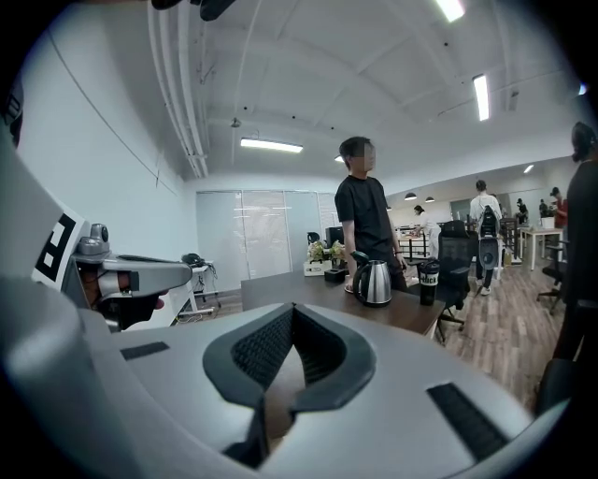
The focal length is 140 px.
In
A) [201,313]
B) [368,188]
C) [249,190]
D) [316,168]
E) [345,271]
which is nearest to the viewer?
[368,188]

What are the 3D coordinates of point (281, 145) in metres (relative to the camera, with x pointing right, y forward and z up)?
(-0.293, 2.457, 1.753)

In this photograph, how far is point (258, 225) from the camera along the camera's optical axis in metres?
3.425

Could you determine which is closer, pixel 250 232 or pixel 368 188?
pixel 368 188

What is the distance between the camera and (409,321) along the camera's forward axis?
16.33 inches

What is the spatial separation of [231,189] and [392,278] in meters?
3.548

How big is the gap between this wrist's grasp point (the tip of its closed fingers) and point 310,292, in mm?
835

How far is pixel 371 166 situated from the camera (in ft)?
2.746

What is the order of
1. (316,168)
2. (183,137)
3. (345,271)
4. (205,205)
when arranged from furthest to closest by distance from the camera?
(316,168) → (205,205) → (183,137) → (345,271)

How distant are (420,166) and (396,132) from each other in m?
1.163

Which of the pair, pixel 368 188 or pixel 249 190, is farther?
pixel 249 190

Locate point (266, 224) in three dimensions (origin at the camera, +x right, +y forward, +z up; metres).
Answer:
(-0.762, 3.518, 0.279)

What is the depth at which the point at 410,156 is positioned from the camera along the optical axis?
3093 mm

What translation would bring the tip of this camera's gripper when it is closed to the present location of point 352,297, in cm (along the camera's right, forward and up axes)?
(31.6, 60.9, -29.0)

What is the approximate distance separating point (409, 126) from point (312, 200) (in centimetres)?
351.5

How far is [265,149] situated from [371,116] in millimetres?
2747

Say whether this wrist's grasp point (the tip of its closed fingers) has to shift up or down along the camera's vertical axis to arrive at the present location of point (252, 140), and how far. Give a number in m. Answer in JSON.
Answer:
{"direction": "up", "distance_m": 1.745}

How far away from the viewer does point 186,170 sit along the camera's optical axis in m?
2.711

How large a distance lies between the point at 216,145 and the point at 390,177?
509.9 centimetres

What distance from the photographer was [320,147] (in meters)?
3.723

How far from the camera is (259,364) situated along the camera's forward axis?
6.7 cm

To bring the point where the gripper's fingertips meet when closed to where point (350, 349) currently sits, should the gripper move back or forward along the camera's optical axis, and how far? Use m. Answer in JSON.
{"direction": "back", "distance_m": 0.052}

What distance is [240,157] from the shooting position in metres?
3.202

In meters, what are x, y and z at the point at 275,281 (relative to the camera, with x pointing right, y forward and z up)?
(-0.187, 1.178, -0.389)

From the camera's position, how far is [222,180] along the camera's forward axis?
3102 mm

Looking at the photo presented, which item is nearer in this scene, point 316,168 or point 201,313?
point 201,313

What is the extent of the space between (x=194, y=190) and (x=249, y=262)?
85.06 inches
